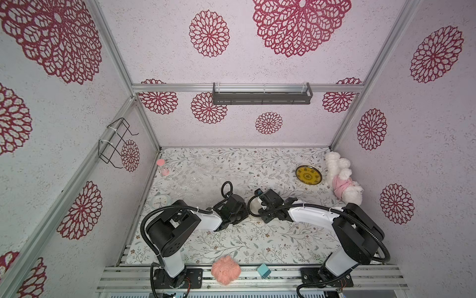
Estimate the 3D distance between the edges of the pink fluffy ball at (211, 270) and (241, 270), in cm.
11.7
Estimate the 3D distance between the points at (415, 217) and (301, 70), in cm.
78.4
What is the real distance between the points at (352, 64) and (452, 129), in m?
0.490
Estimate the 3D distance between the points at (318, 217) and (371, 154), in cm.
63.4
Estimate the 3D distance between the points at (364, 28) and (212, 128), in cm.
86.1
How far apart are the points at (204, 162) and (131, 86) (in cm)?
54.8
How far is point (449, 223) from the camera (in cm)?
59.7
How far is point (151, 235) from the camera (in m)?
0.487
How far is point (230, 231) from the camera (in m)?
0.884
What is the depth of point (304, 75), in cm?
91.4
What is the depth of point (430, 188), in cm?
65.3
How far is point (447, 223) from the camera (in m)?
0.603
